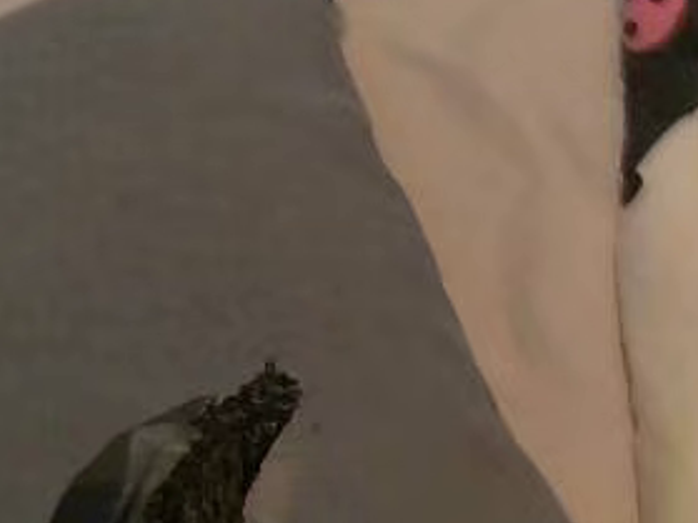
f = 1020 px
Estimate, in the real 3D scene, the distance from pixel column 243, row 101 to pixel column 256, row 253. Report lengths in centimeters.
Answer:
8.3 centimeters
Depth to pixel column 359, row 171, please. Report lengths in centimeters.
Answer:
41.2 centimeters
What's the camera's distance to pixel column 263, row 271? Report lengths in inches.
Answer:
14.9 inches
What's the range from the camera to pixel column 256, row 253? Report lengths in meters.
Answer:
0.384 meters
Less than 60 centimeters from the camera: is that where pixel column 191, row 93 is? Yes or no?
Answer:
Yes
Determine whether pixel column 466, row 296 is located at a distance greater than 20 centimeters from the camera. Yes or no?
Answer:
Yes
